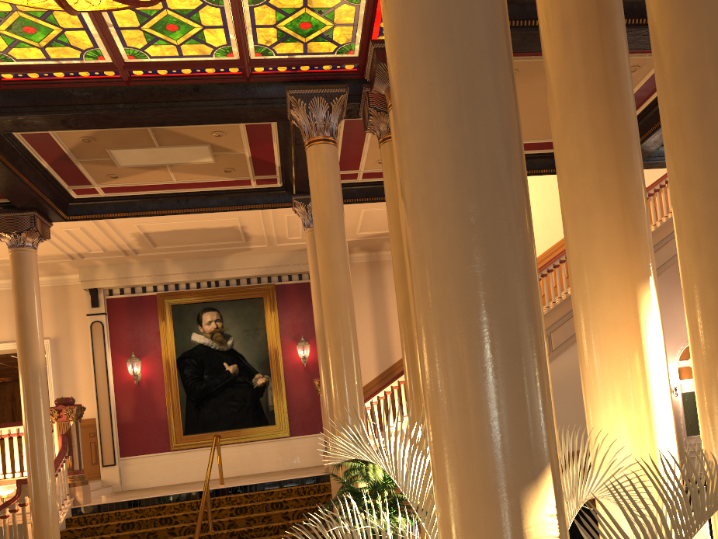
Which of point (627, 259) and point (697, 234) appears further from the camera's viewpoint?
point (627, 259)

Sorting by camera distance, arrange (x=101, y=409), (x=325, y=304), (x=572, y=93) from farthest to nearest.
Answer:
(x=101, y=409), (x=325, y=304), (x=572, y=93)

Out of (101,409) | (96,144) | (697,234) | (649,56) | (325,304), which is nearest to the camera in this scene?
(697,234)

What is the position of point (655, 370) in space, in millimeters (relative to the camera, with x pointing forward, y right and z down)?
(2536, 1167, 383)

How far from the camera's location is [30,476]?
969 centimetres

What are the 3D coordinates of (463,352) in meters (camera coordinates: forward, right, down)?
(1.67, 0.26, 0.21)

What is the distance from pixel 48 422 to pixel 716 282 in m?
10.1

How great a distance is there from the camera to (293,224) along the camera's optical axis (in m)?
13.7

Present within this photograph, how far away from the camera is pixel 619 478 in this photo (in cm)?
191

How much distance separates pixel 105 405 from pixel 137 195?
5.65 meters

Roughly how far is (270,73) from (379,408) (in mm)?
9140

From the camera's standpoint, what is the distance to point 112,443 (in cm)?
1443

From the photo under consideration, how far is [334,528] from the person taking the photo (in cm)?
199

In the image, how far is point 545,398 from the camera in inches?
66.2

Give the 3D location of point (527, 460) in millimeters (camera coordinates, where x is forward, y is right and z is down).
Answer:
(1597, 422, 469)

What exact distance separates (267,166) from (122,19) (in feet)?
12.3

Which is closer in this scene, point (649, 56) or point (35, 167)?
point (649, 56)

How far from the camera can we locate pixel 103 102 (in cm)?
795

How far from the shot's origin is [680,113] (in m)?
2.00

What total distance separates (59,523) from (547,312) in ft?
28.7

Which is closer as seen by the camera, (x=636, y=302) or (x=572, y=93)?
(x=636, y=302)

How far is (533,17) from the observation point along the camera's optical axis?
7.08m

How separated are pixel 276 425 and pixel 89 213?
6092 mm
